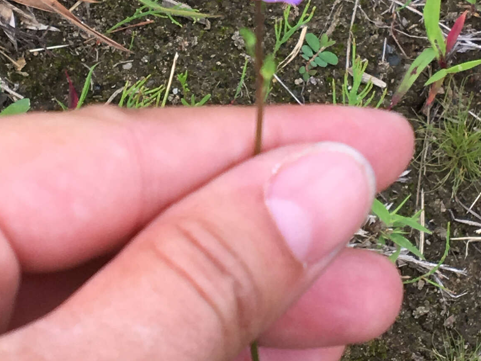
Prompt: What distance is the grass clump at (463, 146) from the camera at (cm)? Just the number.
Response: 42.2

